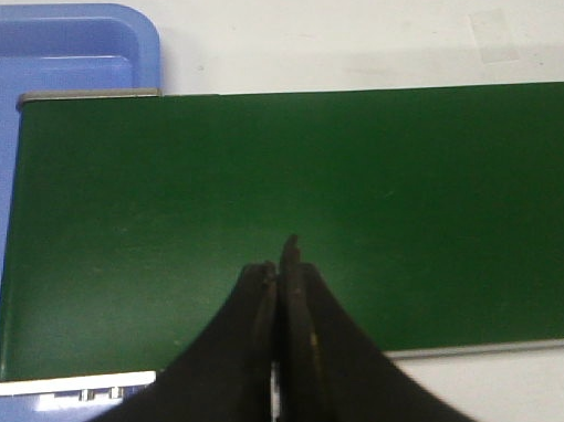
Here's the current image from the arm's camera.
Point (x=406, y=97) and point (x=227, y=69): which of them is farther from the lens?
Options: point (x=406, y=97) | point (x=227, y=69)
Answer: point (x=227, y=69)
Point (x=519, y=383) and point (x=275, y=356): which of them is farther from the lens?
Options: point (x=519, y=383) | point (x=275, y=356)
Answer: point (x=519, y=383)
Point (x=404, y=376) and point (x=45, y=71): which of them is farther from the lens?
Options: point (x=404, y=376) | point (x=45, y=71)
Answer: point (x=45, y=71)
